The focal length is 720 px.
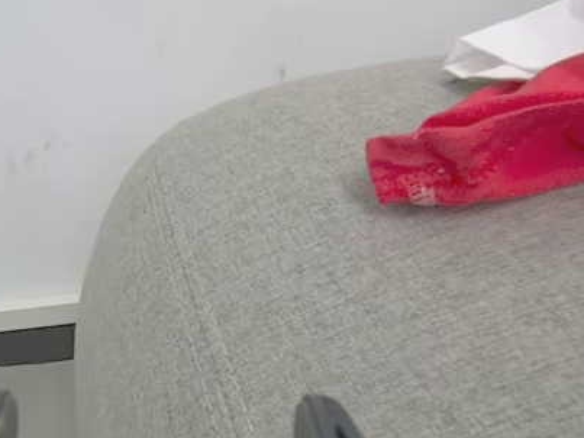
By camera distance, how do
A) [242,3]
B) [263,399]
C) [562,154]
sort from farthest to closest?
[242,3]
[562,154]
[263,399]

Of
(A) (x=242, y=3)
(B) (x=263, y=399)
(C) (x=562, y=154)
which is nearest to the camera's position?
(B) (x=263, y=399)

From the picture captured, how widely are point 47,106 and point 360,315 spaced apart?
422 millimetres

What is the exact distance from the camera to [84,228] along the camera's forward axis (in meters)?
0.58

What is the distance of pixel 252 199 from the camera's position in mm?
230

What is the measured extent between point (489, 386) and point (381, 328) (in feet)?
0.10

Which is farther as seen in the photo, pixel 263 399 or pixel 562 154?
pixel 562 154

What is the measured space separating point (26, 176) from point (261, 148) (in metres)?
0.35

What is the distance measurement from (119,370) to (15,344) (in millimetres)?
446

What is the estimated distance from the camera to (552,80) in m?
0.21

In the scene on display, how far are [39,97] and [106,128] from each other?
55 mm

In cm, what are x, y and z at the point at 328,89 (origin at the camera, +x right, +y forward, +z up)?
(1.2, 29.6, 4.9)

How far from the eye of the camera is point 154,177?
0.28 m

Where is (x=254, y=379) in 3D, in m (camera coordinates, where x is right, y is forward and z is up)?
(-0.009, 0.170, -0.039)

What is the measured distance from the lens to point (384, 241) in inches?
7.72

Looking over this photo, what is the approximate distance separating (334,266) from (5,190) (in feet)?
1.41

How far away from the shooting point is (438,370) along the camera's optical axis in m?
0.16

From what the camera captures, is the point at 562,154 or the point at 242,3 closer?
the point at 562,154

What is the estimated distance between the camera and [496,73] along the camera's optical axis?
25.9 centimetres

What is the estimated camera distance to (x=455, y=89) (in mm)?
276

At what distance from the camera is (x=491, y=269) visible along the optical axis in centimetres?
18.0

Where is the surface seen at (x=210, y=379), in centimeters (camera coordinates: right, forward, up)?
(-2.1, 17.8, -4.1)
